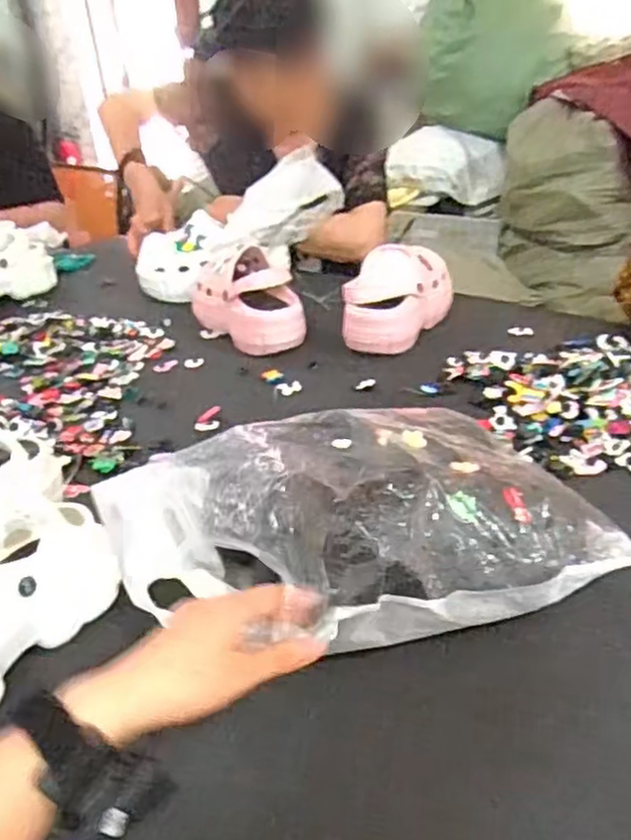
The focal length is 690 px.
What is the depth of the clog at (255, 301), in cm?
100.9
